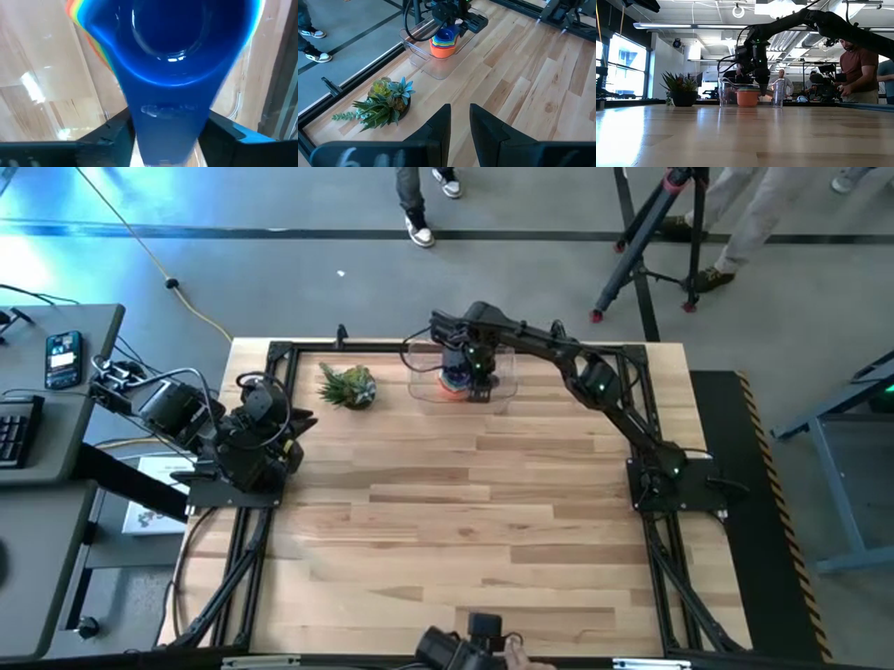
* **claw tip to the blue measuring cup @ column 170, row 69 distance:** 4.6 centimetres
